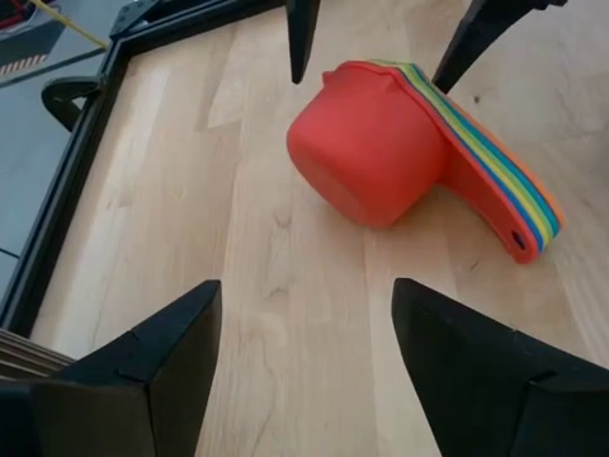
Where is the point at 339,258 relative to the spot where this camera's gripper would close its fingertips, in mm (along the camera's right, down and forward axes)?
(19, -2, 141)

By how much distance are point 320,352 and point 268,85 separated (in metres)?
0.239

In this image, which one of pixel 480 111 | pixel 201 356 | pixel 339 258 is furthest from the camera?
pixel 480 111

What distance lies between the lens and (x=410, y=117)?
0.668ft

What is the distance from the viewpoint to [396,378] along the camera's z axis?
0.676 ft

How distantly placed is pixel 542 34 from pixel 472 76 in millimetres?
55

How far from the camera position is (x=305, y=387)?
0.710 ft

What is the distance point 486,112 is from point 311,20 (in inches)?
5.21

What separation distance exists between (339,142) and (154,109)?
0.268 meters

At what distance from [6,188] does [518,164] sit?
2.357 m

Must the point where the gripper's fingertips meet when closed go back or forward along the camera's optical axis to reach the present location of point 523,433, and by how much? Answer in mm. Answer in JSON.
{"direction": "back", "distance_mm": 48}

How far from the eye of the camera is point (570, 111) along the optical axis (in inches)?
10.11

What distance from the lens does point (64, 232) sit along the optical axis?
33.9cm

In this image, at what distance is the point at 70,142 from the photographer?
38.1 cm

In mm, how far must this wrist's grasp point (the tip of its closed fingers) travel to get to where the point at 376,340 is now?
121

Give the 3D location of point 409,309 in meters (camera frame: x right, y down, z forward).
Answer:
(0.024, 0.019, 0.099)

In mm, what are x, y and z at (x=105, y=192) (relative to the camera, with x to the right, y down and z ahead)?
(-178, -32, 354)

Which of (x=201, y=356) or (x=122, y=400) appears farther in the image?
(x=201, y=356)

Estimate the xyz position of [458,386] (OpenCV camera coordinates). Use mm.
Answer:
(29, 29, 78)

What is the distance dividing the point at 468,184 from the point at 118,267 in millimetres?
247

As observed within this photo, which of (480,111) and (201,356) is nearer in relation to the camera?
(201,356)

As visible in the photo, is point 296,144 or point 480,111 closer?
point 296,144

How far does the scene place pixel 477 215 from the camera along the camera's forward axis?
23.9cm

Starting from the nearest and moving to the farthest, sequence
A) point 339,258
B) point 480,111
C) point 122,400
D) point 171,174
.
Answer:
point 122,400 → point 339,258 → point 480,111 → point 171,174

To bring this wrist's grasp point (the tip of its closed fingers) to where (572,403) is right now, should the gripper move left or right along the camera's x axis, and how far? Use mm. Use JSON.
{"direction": "right", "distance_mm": 32}

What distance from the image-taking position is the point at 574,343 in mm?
193

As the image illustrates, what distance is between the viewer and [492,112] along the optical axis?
274mm
